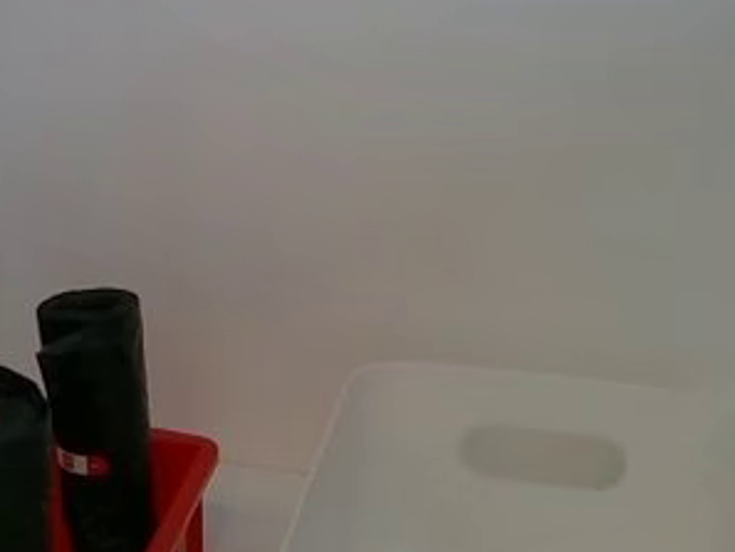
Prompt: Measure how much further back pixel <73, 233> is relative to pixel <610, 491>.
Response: Seen from the camera, pixel <73, 233> lies further off than pixel <610, 491> by about 7.7 centimetres.

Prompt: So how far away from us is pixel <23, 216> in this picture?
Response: The image puts pixel <23, 216> at a depth of 57.3 centimetres.

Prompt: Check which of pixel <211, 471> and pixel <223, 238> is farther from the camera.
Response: Of pixel <211, 471> and pixel <223, 238>, the camera is farther from pixel <223, 238>.

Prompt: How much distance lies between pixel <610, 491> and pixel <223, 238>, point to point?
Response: The segment joining pixel <610, 491> and pixel <223, 238> has a length of 24.5 centimetres.

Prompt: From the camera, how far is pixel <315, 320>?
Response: In camera coordinates, pixel <315, 320> has a depth of 57.3 centimetres.

